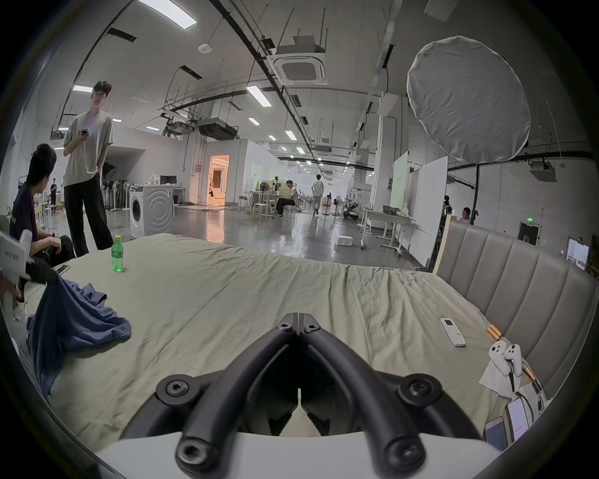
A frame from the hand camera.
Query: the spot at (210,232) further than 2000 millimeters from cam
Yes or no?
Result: yes
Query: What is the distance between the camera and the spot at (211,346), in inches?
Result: Approximately 13 inches.
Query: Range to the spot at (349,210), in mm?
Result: Roughly 6879 millimeters from the viewpoint.
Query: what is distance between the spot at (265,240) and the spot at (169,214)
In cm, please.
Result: Around 175 centimeters.
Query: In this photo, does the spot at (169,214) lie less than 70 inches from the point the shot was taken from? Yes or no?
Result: no
